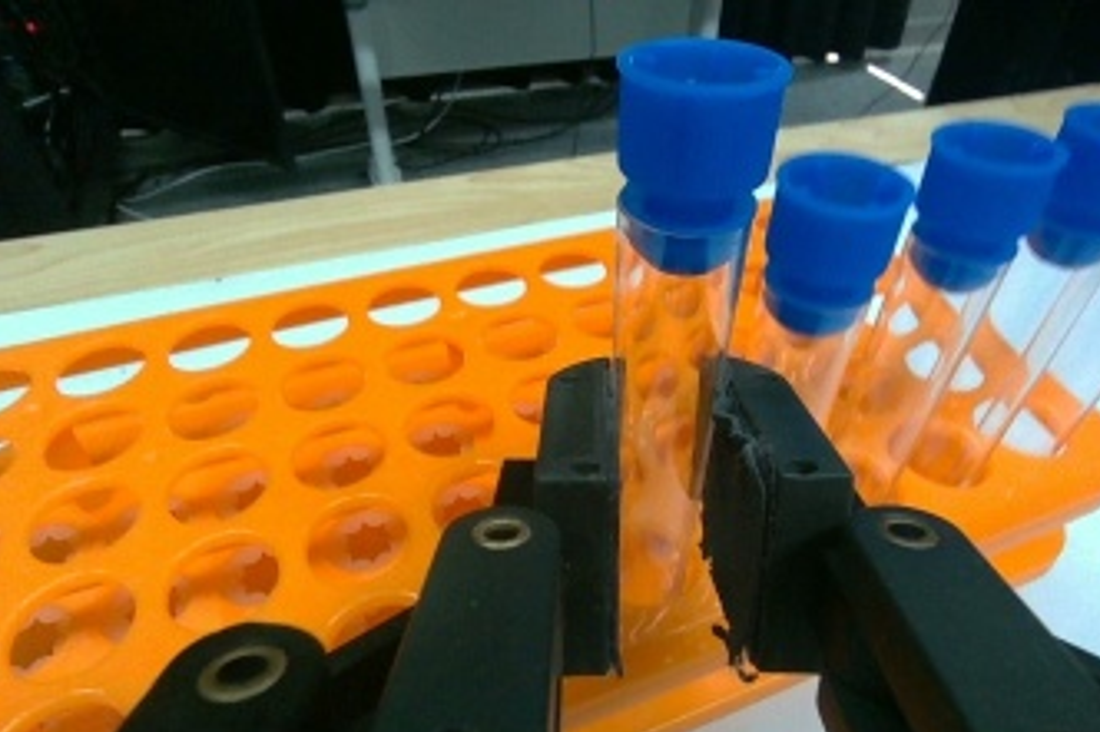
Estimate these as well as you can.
Q: In the image, should the blue-capped test tube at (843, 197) move up or down to reach the orange rack at (213, 462)?
A. up
B. down
A: B. down
Q: Where the orange rack at (213, 462) is the reference, is the blue-capped test tube right or left of it in the photo?
A. right
B. left
A: A. right
Q: Is the blue-capped test tube under 3.2 cm across?
A. Yes
B. No
A: A. Yes
